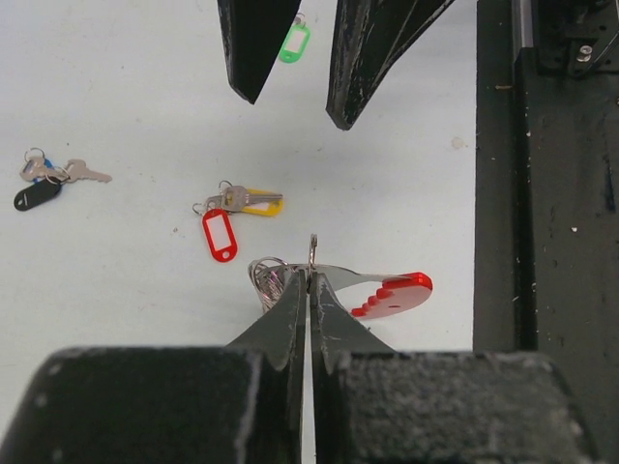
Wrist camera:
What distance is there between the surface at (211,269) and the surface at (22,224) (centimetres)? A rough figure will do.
19 centimetres

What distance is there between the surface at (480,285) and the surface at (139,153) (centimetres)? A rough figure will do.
32 centimetres

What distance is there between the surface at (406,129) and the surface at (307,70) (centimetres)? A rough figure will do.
12 centimetres

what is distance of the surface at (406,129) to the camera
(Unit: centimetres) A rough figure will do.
34 centimetres

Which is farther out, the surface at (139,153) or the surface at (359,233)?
the surface at (139,153)

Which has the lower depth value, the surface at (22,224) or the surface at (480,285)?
the surface at (480,285)

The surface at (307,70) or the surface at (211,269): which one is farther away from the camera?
the surface at (307,70)

